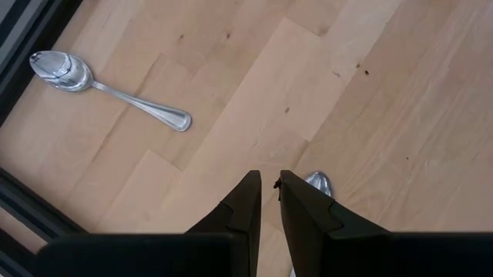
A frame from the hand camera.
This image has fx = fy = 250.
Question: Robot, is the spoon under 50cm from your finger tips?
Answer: yes

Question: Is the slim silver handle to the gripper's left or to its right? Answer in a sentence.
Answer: With the gripper as reference, the slim silver handle sits to the left.

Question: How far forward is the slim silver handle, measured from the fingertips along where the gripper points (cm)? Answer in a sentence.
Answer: Counting only the direction the gripper points, the slim silver handle is ahead of the jaw tips by 16.2cm.

